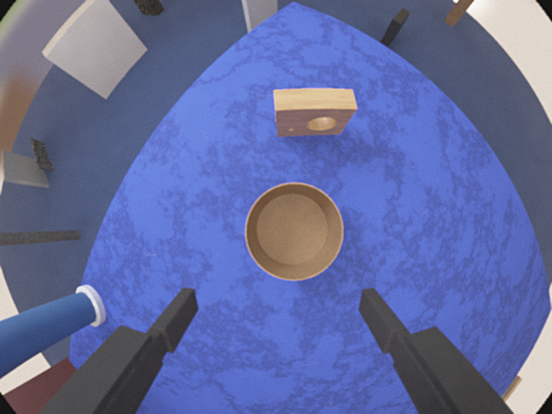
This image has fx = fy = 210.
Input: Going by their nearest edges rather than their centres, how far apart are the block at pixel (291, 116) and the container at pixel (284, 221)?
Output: approx. 77 millimeters
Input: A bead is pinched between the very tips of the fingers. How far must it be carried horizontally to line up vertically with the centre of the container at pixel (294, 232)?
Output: approx. 37 millimeters
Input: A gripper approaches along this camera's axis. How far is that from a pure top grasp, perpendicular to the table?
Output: approx. 3 degrees
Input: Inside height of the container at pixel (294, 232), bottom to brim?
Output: approx. 54 millimeters
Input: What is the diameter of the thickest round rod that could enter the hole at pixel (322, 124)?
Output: approx. 39 millimeters
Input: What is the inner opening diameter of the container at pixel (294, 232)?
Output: approx. 105 millimeters
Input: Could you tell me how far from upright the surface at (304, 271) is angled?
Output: approx. 5 degrees
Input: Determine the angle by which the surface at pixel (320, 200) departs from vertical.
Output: approx. 6 degrees
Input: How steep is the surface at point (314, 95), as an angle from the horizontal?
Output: approx. 0 degrees
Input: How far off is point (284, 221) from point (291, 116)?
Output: approx. 134 millimeters
